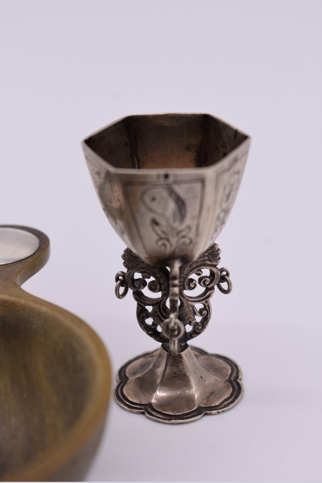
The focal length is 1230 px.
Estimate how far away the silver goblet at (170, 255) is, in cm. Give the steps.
Edge pixels: (168, 113), (168, 422)
True span ~ 9.1 cm
Apparent span = 422 - 113 = 309 px
Depth = focal length * true span / apparent span = 1230 * 9.1 / 309 = 36.2 cm
